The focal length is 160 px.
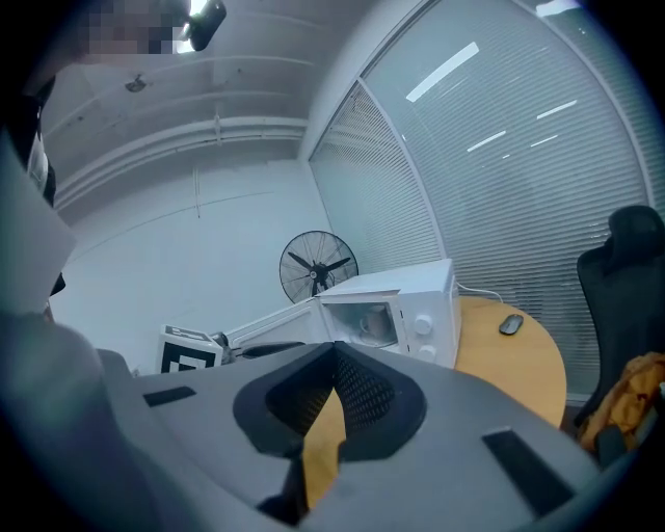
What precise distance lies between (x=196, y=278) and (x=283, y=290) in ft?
2.957

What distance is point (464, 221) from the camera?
2.093 feet

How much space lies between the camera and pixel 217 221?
1.419m

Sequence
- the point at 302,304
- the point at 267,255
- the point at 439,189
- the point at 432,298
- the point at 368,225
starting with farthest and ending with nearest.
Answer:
the point at 267,255, the point at 368,225, the point at 439,189, the point at 302,304, the point at 432,298

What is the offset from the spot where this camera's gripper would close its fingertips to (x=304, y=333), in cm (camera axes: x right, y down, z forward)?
(-9.8, 19.3, 43.5)

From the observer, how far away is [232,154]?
60.36 inches

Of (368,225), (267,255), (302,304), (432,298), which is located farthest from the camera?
(267,255)

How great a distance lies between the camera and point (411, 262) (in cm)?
99.1

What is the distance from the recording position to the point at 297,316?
20.75 inches

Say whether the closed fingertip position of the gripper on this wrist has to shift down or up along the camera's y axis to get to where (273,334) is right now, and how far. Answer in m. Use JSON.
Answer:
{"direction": "down", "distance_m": 0.172}

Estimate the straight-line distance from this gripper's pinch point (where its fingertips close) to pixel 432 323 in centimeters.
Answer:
28.1

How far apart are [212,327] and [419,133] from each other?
7.337ft

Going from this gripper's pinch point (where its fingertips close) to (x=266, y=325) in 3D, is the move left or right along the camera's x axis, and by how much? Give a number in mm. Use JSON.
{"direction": "left", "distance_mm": 208}

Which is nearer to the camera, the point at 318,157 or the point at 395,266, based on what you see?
the point at 395,266

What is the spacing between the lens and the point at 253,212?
1.590 meters

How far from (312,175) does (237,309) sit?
1709 millimetres

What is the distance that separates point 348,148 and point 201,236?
5.442 ft

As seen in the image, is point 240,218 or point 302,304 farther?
point 240,218

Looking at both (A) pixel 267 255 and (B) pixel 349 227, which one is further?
(A) pixel 267 255

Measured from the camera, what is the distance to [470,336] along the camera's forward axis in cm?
40.2

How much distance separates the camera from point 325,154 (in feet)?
4.614

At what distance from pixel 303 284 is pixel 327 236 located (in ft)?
1.647

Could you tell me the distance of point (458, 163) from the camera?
563 mm

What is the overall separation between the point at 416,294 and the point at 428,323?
64 millimetres

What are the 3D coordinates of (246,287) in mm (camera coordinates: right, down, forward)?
(-884, 222, 1473)

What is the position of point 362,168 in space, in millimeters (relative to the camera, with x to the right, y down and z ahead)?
(221, -756, 1106)

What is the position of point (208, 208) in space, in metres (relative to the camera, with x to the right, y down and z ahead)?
(-1.359, -0.621, 1.385)
